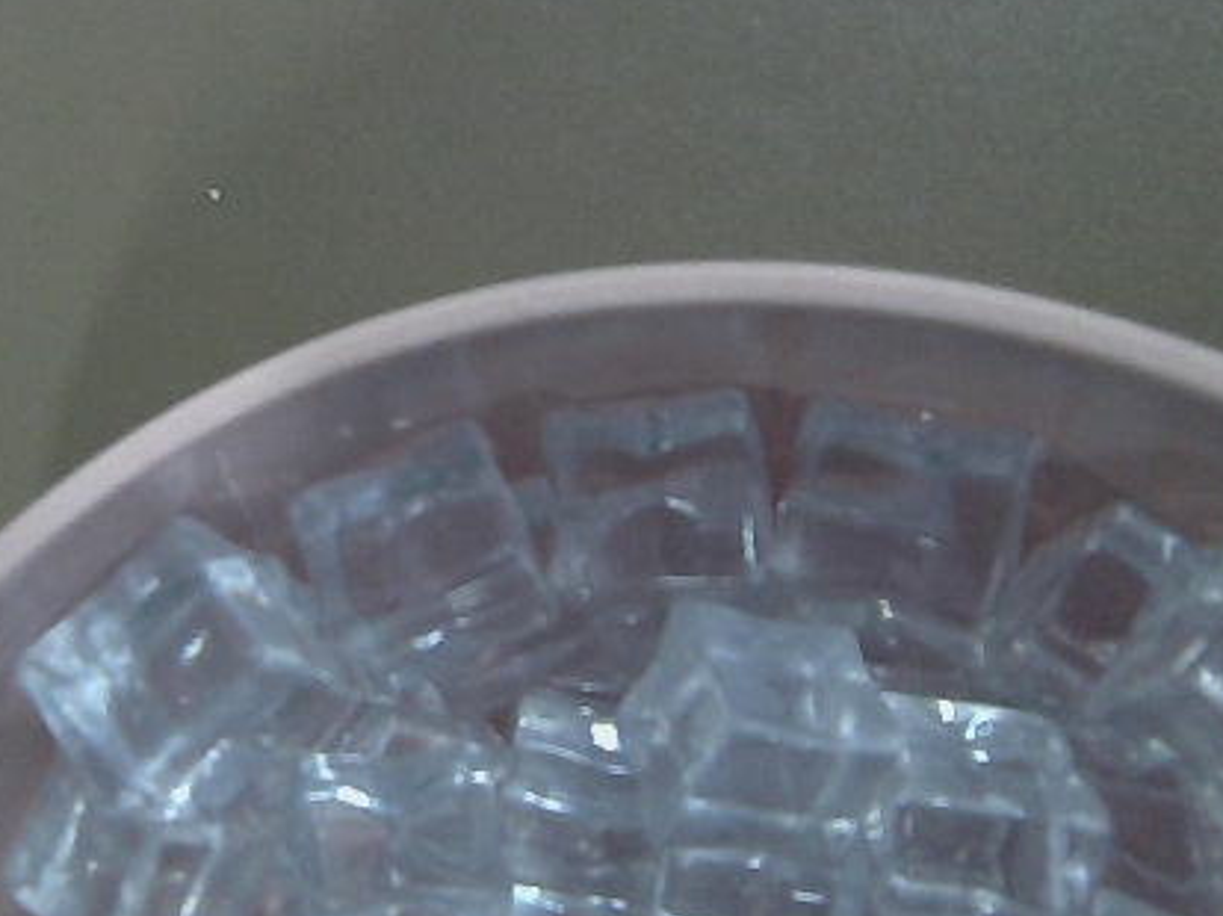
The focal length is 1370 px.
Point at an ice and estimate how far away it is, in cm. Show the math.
Pixel: (456, 630)
Endpoints: (378, 464), (487, 710)
Size in pixels = sqrt((487 - 378)^2 + (710 - 464)^2) = 269 px
Physical size ≈ 3.4 cm
Distance = focal length * physical size / size in pixels = 1370 * 3.4 / 269 = 17.3 cm
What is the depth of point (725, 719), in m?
0.157
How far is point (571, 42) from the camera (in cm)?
21.6
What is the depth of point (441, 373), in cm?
16.9
